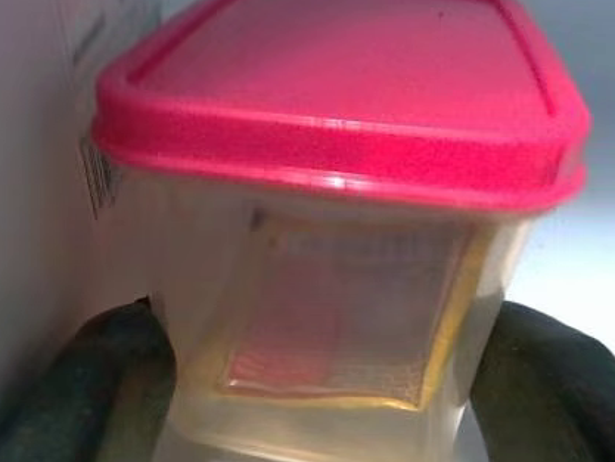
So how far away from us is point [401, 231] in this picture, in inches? 2.8 inches
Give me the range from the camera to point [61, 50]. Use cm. 8.2 centimeters
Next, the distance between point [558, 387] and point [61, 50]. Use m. 0.078 meters
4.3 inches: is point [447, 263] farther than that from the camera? No
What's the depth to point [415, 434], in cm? 9.7 centimeters
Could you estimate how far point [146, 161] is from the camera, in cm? 6.9 centimeters
